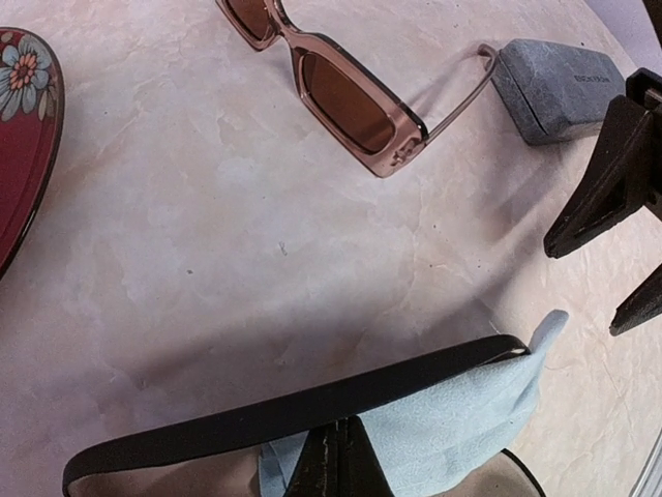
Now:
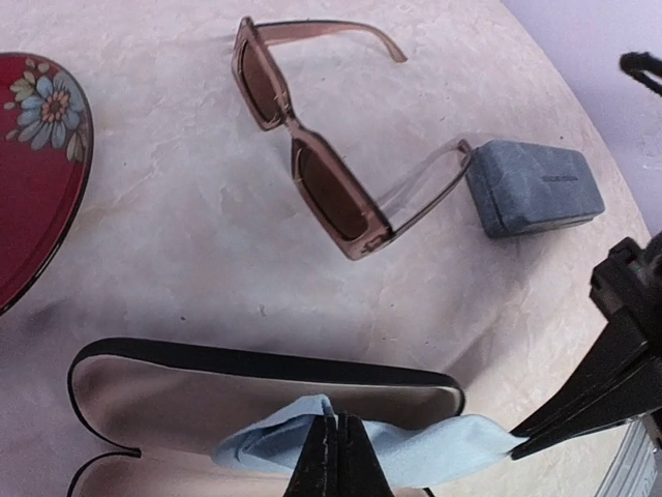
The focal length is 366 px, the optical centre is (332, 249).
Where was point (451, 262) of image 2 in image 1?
[492, 174]
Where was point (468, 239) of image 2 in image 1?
[506, 148]
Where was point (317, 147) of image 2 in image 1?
[322, 50]
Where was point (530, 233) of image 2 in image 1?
[569, 140]
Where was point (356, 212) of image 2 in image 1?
[380, 119]
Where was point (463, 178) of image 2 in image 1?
[490, 82]
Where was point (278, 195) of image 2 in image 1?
[285, 116]
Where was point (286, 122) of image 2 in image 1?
[281, 32]
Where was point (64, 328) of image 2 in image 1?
[57, 307]
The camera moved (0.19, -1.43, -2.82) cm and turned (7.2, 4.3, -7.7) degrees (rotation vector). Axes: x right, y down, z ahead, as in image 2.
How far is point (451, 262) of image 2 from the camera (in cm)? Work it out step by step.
Same point in image 1: (492, 174)
Lens distortion: too large to triangulate
Depth ≈ 22.2 cm
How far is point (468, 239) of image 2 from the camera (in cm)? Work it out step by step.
Same point in image 1: (506, 148)
Lens distortion: too large to triangulate
Depth ≈ 23.4 cm
